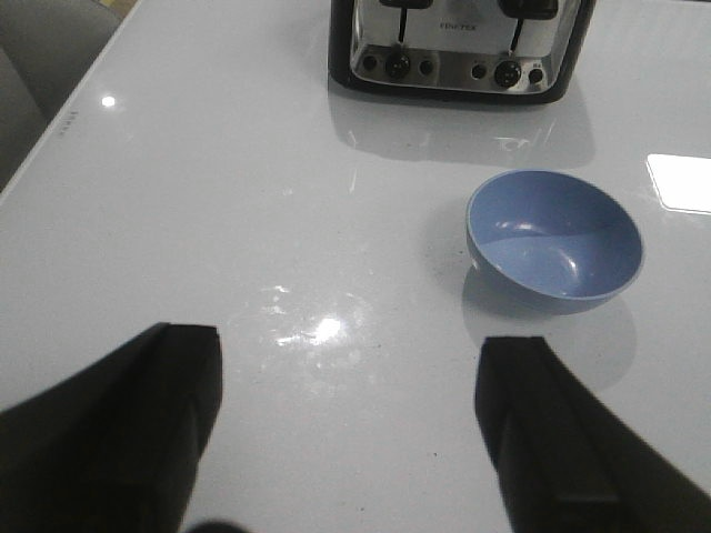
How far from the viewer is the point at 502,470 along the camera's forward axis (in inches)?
3.70

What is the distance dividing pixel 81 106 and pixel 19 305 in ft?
0.843

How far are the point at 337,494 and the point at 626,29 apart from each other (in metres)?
0.708

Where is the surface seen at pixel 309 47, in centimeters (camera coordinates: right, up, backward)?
(-5.9, 24.3, -68.2)

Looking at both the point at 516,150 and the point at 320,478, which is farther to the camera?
the point at 516,150

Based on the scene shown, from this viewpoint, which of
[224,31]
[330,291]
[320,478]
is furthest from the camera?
[224,31]

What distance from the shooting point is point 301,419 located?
1.228 feet

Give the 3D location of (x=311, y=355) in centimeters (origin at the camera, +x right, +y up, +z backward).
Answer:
(-3.3, -8.5, -40.6)

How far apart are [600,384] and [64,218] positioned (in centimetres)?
46.1

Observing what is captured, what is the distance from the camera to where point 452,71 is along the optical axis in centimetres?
57.9

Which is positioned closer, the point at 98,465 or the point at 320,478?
the point at 98,465

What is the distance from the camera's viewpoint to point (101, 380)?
8.6 centimetres

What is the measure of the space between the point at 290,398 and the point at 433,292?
0.145 metres

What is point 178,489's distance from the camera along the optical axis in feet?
0.273

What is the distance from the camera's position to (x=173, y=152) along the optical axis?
547mm

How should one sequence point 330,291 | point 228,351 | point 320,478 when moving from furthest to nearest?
point 330,291 > point 228,351 > point 320,478

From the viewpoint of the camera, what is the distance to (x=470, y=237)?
0.417 metres

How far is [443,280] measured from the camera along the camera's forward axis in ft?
1.501

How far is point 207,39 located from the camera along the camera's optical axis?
68.5 cm

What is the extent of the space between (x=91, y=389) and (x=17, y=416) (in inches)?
0.41

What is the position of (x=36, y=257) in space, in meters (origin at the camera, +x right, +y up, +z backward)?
(-0.265, -0.013, -0.455)

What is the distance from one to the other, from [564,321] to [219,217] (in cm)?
30.8

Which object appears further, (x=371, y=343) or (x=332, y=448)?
(x=371, y=343)
